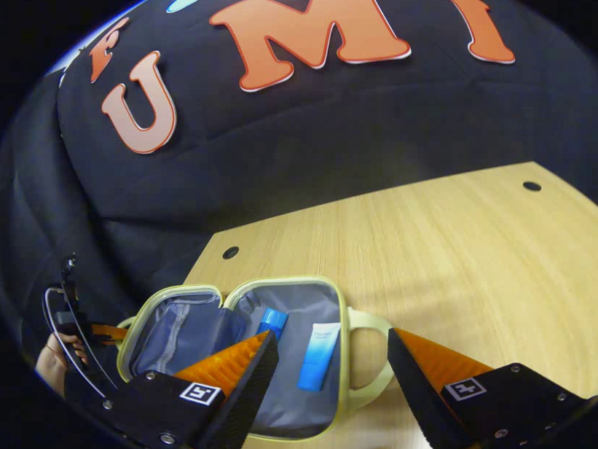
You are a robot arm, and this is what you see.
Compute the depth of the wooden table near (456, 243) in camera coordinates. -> Roughly 35.5 cm.
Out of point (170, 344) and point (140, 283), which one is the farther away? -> Point (140, 283).
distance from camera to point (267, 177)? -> Roughly 56.9 cm.
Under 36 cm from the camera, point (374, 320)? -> Yes.
